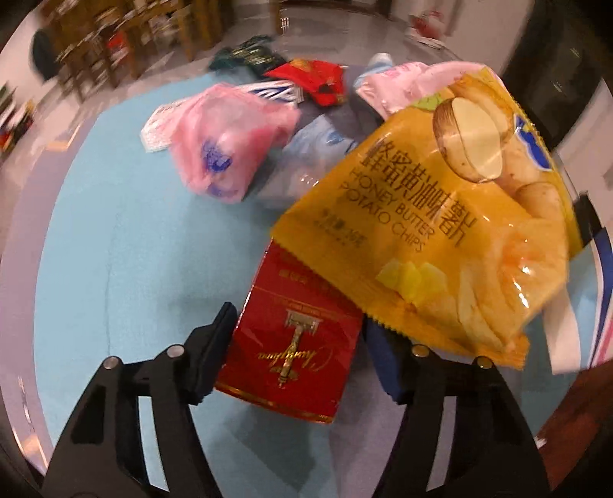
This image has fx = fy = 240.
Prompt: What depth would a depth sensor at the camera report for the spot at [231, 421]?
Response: Estimated at 0.096 meters.

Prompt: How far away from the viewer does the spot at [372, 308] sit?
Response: About 0.079 meters from the camera.

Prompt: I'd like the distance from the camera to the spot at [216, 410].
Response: Around 0.097 meters.

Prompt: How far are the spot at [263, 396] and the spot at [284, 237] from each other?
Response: I get 0.063 meters.

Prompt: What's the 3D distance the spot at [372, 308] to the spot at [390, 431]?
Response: About 0.088 meters apart.

